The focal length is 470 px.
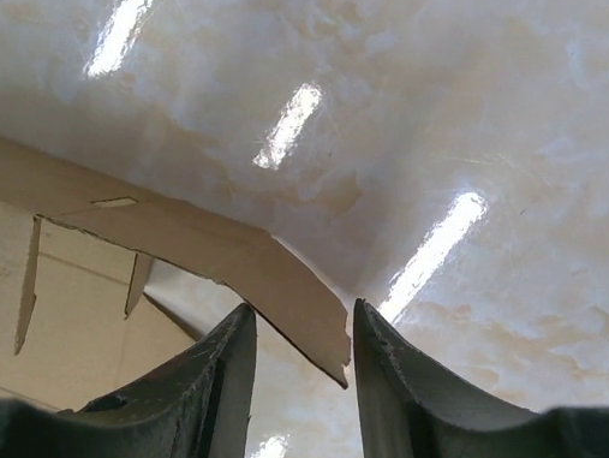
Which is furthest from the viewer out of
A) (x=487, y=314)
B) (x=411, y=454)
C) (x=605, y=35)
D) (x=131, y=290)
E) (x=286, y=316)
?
(x=131, y=290)

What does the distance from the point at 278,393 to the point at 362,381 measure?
0.133 meters

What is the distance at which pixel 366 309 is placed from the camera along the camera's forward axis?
13.5cm

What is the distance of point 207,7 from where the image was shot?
0.659 ft

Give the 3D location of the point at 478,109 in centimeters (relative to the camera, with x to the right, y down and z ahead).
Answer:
(7.2, -4.9, 19.4)

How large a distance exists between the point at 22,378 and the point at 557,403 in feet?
0.934

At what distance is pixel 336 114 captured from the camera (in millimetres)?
203

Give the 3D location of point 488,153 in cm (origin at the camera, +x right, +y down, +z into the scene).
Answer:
(7.8, -3.2, 19.7)

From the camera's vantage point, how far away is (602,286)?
0.667 feet

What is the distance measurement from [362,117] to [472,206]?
2.42 inches

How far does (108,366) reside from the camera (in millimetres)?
252

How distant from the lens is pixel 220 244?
0.173 meters

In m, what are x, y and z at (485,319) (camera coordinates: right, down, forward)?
(0.085, 0.042, 0.215)

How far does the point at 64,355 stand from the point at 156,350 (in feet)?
0.179

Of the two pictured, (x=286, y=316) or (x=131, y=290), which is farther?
(x=131, y=290)

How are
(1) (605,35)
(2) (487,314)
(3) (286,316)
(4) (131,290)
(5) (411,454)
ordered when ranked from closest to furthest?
1. (5) (411,454)
2. (3) (286,316)
3. (1) (605,35)
4. (2) (487,314)
5. (4) (131,290)

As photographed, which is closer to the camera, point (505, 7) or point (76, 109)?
point (505, 7)

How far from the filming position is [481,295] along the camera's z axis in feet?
0.698

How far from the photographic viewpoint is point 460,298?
21.5 cm

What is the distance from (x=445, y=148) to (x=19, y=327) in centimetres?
17.1

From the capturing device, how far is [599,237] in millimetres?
198

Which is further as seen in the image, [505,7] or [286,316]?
[505,7]

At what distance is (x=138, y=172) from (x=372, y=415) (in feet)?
0.549
